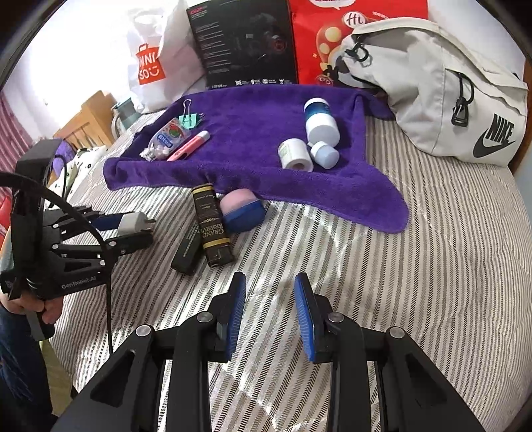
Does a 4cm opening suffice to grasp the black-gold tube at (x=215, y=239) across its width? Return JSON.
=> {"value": true}
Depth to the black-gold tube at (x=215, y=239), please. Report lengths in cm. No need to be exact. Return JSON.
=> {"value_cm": 16}
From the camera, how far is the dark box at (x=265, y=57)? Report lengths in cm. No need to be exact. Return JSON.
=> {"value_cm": 29}
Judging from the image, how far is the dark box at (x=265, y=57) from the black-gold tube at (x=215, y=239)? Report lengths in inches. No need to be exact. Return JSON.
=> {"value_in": 14}
